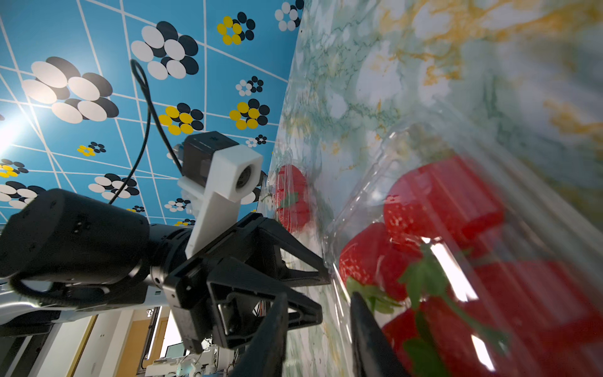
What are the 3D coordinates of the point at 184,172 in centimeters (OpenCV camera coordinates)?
(-9.0, -0.8, 14.8)

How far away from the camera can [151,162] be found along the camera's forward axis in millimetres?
583

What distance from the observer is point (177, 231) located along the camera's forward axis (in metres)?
0.209

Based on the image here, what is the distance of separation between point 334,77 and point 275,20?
31.3 centimetres

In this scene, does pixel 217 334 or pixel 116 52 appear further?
pixel 116 52

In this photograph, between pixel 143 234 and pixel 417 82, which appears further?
pixel 143 234

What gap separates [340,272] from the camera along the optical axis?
11.7cm

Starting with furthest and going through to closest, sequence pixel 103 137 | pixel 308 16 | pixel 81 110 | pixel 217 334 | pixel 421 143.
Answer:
pixel 103 137 → pixel 81 110 → pixel 308 16 → pixel 217 334 → pixel 421 143

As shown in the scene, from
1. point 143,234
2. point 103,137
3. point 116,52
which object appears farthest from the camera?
point 103,137

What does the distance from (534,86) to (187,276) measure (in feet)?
0.647

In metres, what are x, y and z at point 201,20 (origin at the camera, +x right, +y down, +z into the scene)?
(-0.213, -0.292, 0.401)

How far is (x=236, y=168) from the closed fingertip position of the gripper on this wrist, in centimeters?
8.7

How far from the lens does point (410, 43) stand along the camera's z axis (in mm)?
122

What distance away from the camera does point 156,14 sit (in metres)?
0.382

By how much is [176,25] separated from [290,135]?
0.302 m

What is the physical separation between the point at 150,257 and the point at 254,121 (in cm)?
43.1

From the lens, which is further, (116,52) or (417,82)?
(116,52)

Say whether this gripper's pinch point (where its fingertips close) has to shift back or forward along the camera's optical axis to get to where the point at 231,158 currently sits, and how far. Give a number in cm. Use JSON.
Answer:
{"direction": "forward", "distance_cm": 4.2}

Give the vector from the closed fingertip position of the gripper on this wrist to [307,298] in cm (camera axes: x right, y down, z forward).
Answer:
(-0.4, 2.2, 4.8)

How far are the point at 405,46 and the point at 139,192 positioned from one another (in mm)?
792

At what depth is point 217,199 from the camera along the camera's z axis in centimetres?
15.1

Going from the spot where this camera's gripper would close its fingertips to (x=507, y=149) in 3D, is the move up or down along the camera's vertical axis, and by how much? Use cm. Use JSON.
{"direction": "up", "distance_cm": 6.2}

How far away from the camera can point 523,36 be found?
74 mm

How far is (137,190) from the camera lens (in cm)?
63.9

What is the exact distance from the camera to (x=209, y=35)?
0.418m

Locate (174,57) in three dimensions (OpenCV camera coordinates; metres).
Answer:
(-0.285, -0.243, 0.431)
